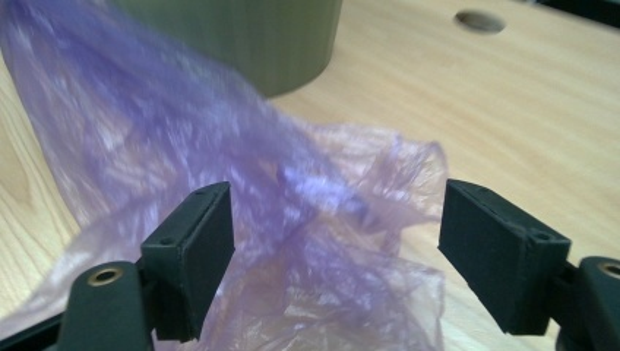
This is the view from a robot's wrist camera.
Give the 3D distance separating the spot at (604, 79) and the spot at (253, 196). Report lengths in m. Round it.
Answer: 0.31 m
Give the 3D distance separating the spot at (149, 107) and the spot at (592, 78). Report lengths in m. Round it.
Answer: 0.35 m
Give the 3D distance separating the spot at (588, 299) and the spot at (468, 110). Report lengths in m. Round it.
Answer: 0.20 m
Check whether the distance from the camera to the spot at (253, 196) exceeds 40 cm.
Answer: No
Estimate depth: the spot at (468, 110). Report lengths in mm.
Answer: 235 mm
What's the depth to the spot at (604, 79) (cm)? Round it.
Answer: 27 cm
